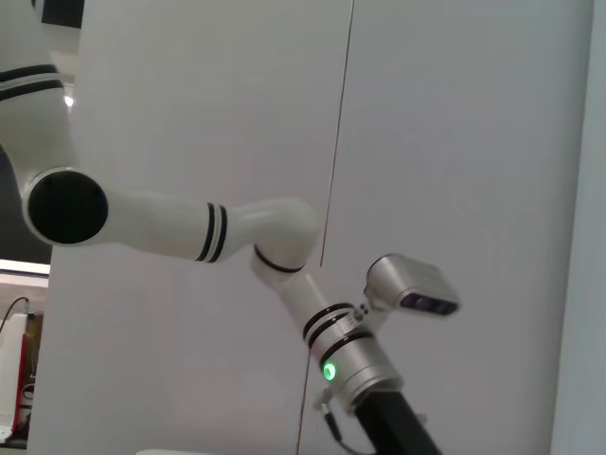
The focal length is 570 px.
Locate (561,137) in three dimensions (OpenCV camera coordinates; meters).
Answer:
(0.352, -0.127, 0.806)

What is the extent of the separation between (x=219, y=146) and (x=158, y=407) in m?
0.35

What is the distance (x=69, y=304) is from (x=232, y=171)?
26.7 centimetres

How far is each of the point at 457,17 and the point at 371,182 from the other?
9.96 inches

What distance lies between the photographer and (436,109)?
30.84 inches

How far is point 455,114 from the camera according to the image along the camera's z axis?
0.79 meters

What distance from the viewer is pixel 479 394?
0.80 m

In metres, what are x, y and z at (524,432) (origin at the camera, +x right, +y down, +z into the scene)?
(0.300, 0.284, 0.808)

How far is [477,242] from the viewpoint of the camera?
797 millimetres

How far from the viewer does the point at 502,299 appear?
80.3cm

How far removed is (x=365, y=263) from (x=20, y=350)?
1436mm

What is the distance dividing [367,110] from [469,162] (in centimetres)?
15.8

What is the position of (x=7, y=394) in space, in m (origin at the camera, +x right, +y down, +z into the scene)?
(-0.932, 0.511, 1.784)

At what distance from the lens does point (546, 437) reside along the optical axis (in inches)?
31.94

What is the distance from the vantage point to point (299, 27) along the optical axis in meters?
0.76

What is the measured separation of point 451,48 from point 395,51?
0.08m

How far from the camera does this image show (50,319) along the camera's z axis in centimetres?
73.0

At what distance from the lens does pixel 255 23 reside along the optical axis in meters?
0.75
